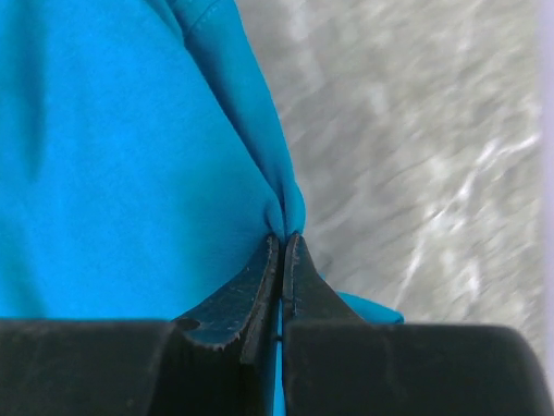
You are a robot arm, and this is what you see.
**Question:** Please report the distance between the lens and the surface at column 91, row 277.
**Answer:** 17.9 cm.

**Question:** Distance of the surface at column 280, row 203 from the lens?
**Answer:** Somewhere near 16.8 cm.

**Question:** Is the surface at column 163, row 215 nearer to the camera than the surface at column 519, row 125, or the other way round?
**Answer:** The surface at column 163, row 215 is closer.

